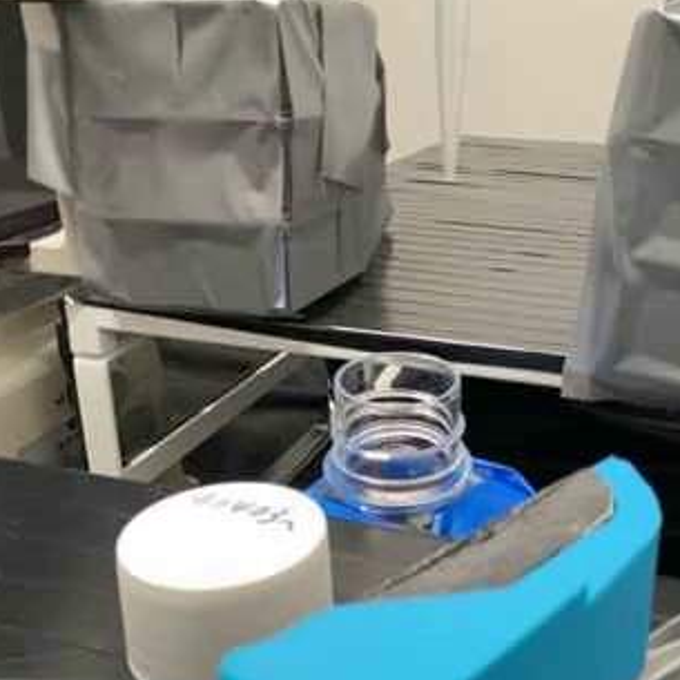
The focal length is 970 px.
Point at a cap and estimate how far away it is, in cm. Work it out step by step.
Location: (221, 567)
Endpoints: (118, 595), (333, 571)
Size in pixels = √((333 - 118)² + (595 - 571)²) = 216 px
Physical size ≈ 3.8 cm
Distance from the camera = focal length · physical size / size in pixels = 970 · 3.8 / 216 = 17.1 cm
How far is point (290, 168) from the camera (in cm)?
34.6
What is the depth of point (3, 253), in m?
0.402
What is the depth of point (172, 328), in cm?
38.3
